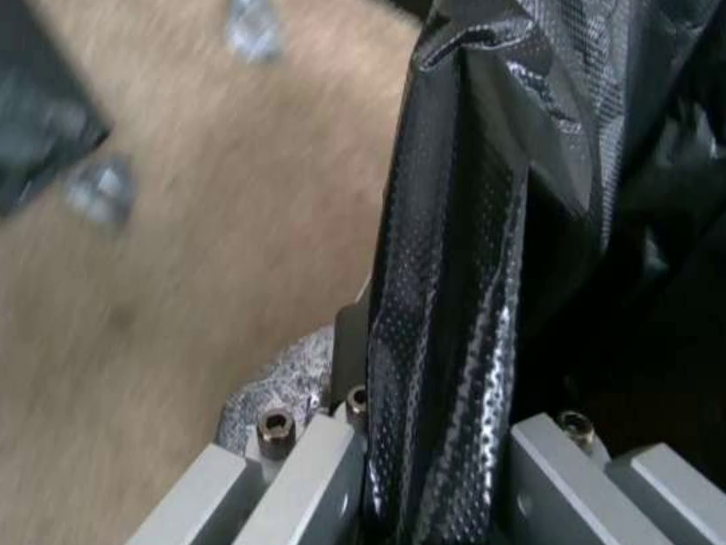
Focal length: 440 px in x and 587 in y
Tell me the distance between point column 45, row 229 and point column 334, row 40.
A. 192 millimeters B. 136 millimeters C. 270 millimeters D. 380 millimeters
C. 270 millimeters
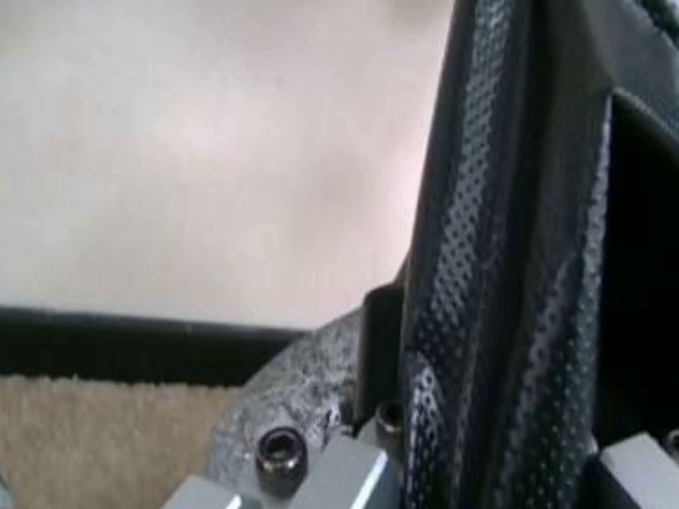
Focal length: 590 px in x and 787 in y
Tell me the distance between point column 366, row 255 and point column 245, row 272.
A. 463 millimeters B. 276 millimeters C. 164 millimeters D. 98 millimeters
D. 98 millimeters
